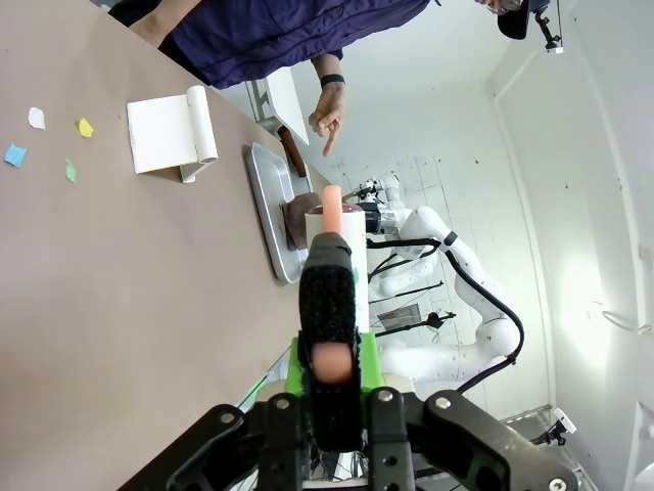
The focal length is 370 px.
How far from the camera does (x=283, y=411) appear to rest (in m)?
0.098

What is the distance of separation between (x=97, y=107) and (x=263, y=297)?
0.513 metres

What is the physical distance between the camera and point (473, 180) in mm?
3787

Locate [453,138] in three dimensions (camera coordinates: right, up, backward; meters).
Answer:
(1.327, 1.409, -3.808)

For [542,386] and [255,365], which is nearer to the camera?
[255,365]

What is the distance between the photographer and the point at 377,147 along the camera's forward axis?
402.1 cm

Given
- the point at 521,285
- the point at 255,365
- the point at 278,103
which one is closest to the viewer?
the point at 255,365

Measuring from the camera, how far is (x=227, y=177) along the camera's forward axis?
716 millimetres

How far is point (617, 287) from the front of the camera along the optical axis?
2.143 metres

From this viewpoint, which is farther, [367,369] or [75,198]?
[75,198]

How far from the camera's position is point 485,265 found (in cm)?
379.2

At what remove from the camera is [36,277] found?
245 mm

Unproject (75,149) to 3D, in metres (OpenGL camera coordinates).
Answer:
(-0.276, 0.123, -0.312)

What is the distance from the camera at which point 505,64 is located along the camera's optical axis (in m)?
2.995

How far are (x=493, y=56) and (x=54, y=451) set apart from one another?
13.231ft

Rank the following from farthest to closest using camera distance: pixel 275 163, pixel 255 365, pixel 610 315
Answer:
pixel 610 315 > pixel 275 163 > pixel 255 365

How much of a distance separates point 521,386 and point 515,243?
1.643 metres

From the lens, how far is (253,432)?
0.094 m

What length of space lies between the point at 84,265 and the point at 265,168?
2.386 ft

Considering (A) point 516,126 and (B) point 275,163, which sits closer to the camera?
(B) point 275,163

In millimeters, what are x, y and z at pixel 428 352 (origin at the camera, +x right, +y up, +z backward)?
(280, -258, -1047)

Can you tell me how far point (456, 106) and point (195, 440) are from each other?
4.330 m

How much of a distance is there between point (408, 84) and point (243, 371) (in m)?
3.802
